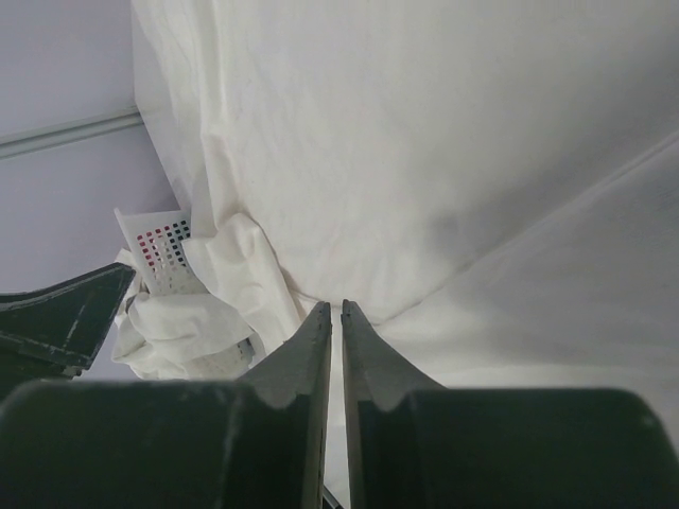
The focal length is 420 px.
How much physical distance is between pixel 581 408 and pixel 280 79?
0.23 metres

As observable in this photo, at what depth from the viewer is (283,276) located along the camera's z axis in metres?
0.36

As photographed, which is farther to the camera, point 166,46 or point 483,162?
point 166,46

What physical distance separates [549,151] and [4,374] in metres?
0.37

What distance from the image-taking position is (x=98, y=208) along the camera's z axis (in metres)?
0.80

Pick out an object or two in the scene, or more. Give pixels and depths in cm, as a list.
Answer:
- basket [159,249]: 61.6 cm

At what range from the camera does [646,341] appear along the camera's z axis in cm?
10.6

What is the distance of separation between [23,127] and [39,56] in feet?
0.81

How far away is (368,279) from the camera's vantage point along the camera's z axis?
22.8 centimetres

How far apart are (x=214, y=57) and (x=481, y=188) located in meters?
0.24

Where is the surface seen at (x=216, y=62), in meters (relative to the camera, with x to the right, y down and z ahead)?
(-0.089, -0.143, 0.296)

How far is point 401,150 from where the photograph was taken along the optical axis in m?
0.16

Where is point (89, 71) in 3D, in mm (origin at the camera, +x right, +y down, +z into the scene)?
(-370, -278, 604)

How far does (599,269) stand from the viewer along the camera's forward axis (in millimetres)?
109

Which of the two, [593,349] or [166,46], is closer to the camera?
[593,349]

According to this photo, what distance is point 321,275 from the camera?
0.29 m

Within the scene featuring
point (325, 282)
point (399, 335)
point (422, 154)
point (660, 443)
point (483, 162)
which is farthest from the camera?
point (325, 282)

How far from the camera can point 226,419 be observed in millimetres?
32
